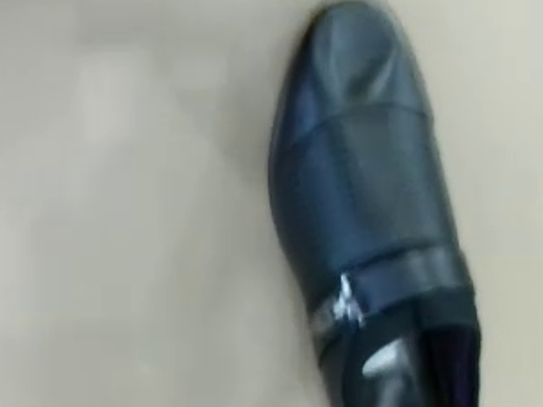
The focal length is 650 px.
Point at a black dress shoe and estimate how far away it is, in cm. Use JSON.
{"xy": [361, 206], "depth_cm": 31.1}
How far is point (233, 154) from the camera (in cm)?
35.6
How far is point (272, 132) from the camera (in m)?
0.350
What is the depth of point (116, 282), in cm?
36.8
